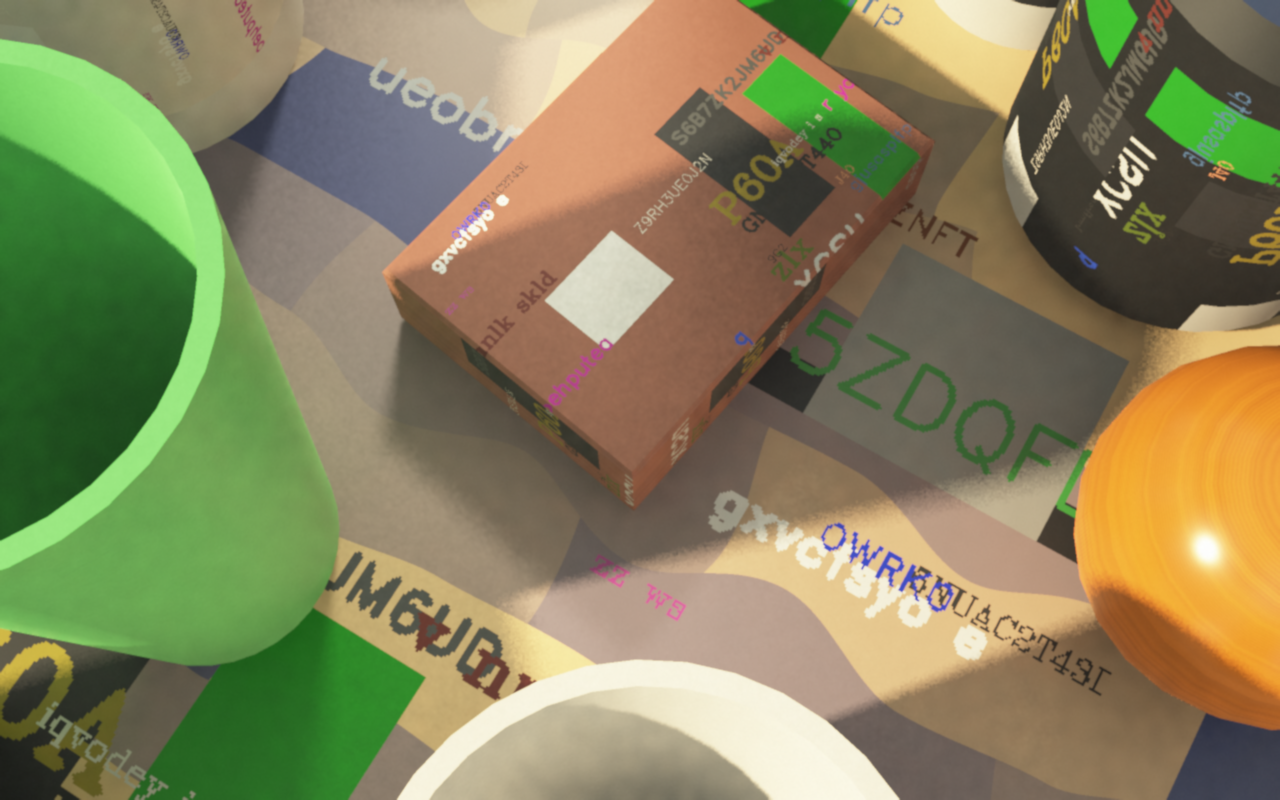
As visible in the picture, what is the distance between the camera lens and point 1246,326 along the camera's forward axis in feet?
0.881

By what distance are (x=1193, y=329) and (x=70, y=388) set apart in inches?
7.83

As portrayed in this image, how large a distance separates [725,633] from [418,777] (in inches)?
4.00

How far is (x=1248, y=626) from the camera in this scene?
0.684 ft

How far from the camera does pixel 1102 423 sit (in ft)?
0.882

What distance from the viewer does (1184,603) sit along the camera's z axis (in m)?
0.213

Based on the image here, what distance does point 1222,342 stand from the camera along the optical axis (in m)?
0.274

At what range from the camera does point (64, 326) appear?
223 mm

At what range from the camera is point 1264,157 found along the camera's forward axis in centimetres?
21.1

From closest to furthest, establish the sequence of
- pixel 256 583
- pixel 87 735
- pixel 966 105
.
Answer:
pixel 256 583, pixel 87 735, pixel 966 105

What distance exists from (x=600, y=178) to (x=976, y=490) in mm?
89

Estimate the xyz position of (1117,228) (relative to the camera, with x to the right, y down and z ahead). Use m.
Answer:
(0.082, -0.029, 0.247)

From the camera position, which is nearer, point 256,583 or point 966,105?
point 256,583

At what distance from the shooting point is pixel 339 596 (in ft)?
0.850

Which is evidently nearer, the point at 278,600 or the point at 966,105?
the point at 278,600

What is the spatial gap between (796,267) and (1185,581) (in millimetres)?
84

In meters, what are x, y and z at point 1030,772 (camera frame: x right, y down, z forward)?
(0.067, 0.064, 0.248)

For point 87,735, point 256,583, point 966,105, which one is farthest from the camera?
point 966,105

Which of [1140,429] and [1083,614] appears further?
[1083,614]

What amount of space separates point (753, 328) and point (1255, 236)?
8.3 cm

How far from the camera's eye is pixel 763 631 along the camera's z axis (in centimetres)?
25.7

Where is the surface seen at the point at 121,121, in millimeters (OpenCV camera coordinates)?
(-60, -32, 168)

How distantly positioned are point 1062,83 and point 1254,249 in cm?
4.1
